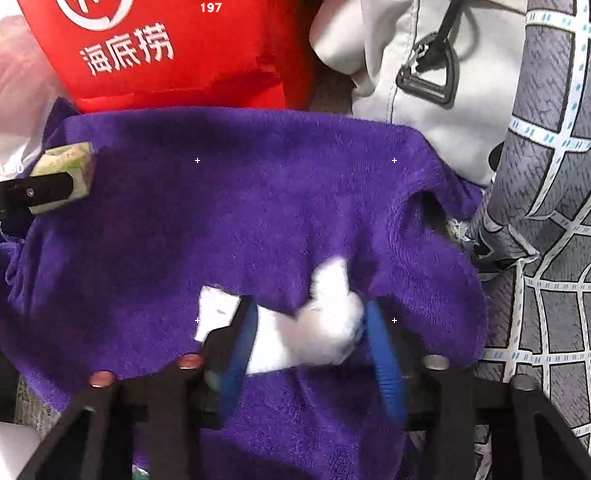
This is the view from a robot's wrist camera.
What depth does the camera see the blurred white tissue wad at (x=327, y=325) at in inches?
about 4.9 inches

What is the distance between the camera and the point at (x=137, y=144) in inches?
about 8.4 inches

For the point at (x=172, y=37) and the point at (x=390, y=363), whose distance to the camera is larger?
the point at (x=172, y=37)

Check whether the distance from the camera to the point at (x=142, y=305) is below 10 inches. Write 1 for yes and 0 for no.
1

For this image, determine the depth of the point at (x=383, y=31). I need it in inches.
about 5.3 inches

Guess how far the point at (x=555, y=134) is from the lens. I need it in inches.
about 2.8 inches

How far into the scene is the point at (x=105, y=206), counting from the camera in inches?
about 8.0 inches

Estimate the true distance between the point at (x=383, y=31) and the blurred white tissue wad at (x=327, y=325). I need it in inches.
about 6.1 inches

